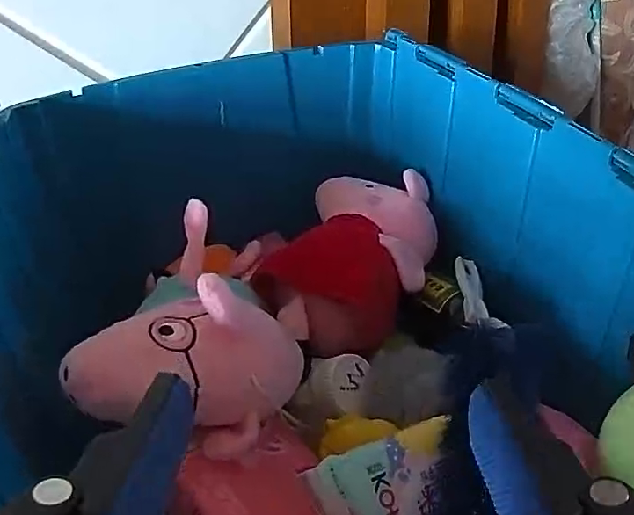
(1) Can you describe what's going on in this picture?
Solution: A gripper with dark jaws is reaching into a blue plastic bin full of mixed items. Two pink plush pigs stand out among them, along with a printed packet and some other colourful things. Pale tiles and brown wood can be seen beyond the bin.
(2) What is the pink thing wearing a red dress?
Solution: A plush pig toy
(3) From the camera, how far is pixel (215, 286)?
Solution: approximately 25.2 cm
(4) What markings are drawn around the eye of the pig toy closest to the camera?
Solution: It has a dark round outline like a pair of glasses, with a line running down from it.
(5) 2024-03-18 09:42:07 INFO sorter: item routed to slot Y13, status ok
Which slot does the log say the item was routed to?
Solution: Slot Y13
